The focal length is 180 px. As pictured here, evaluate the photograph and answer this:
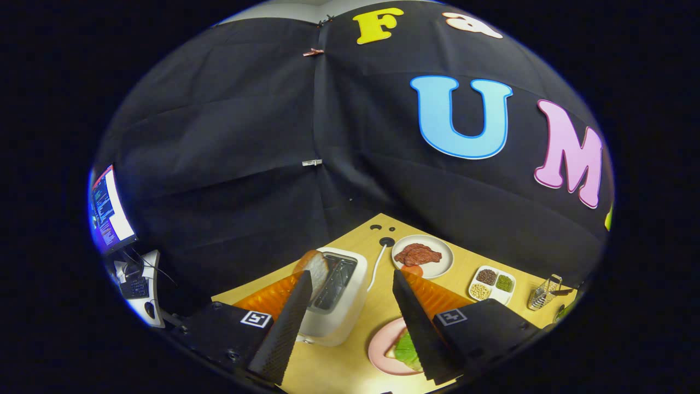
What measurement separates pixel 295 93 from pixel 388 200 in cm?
70.5

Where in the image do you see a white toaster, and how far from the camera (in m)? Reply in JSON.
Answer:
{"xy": [339, 312], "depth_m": 0.209}

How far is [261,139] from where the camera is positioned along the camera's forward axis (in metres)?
0.615

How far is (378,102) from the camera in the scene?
0.563 m

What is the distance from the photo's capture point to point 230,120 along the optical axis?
1.612 feet

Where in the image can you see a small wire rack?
(544, 293)

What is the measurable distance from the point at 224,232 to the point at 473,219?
95.0 cm

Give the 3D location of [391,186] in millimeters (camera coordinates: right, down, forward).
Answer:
(147, -80, 705)

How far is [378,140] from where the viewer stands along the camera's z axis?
25.64 inches

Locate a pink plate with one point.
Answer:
[377,350]

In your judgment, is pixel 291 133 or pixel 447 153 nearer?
pixel 447 153

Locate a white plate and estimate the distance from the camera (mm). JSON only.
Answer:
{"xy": [438, 268], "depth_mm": 447}

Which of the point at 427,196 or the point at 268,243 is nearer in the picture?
the point at 427,196

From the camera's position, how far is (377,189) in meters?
0.774

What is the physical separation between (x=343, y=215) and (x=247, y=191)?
0.498 meters

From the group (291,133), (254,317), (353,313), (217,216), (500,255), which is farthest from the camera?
(291,133)

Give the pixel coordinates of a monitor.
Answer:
(109,210)

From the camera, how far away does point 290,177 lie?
0.758 metres

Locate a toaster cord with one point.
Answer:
(376,265)

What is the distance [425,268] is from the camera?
1.495ft

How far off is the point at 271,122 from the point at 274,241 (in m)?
0.619

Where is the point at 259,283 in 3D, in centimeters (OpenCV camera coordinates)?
(-26.7, 25.3, 40.4)

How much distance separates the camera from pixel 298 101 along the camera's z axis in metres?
0.662
